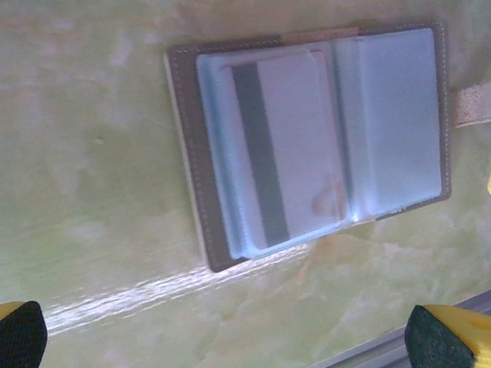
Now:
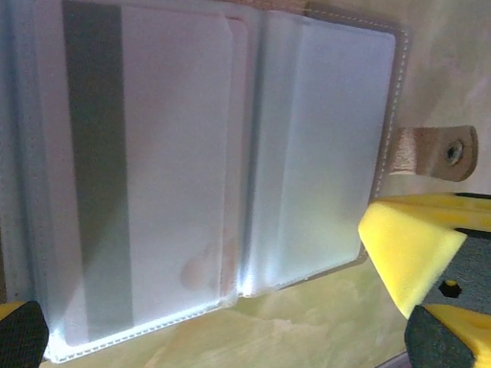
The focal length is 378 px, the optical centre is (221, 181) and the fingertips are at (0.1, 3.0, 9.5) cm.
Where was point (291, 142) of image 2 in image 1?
[367, 118]
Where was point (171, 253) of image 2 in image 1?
[304, 193]
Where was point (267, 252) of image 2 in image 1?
[364, 191]
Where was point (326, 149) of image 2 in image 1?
[394, 118]
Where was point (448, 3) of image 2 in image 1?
out of view
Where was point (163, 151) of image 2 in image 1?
[290, 136]
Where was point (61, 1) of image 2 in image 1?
[231, 68]
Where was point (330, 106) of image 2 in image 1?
[390, 89]
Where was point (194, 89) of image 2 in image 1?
[300, 97]
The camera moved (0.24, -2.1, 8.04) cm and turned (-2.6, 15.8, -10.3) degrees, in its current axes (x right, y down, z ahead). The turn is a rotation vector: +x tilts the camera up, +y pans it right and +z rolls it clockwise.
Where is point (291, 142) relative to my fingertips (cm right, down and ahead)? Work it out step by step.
In image 1: (367, 118)
Lens distortion: small
With the camera's turn undone = (367, 118) rotated by (2.6, -15.8, 10.3) degrees = (267, 122)
Shift in x = 267 - 291 = -24 px
Pixels from centre = 267 - 221 = 46 px
Depth = (focal length · move right - pixels from centre · move ahead) / shift = (378 · 0.24 - 46 · 8.04) / (-24) = (90.72 - 369.84) / (-24) = -279.12 / (-24) = 11.6 cm
Right of the camera = (x - centre x) · depth / focal length = (291 - 221) · 11.6 / 378 = 2.1 cm
Down from the camera = (y - centre y) · depth / focal length = (142 - 181) · 11.6 / 378 = -1.2 cm
From the fingertips = (right, down, depth) - fingertips = (2.1, -1.2, 11.6) - (0.1, 3.0, 9.5) = (2.0, -4.2, 2.1) cm
Would closing now pinch that exact spot? no
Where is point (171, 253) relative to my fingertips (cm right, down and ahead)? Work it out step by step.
In image 1: (304, 193)
Lens distortion: small
With the camera's turn undone = (304, 193) rotated by (2.6, -15.8, 10.3) degrees = (197, 181)
Shift in y = 181 - 253 = -72 px
Pixels from centre = 181 - 181 = 0 px
Depth = (focal length · move down - pixels from centre · move ahead) / shift = (378 · (-2.1) - 0 · 8.04) / (-72) = (-793.8 - 0) / (-72) = -793.8 / (-72) = 11.0 cm
Right of the camera = (x - centre x) · depth / focal length = (171 - 221) · 11.0 / 378 = -1.5 cm
Down from the camera = (y - centre y) · depth / focal length = (253 - 181) · 11.0 / 378 = 2.1 cm
From the fingertips = (right, down, depth) - fingertips = (-1.5, 2.1, 11.0) - (0.1, 3.0, 9.5) = (-1.6, -0.9, 1.5) cm
Would closing now pinch that exact spot? no
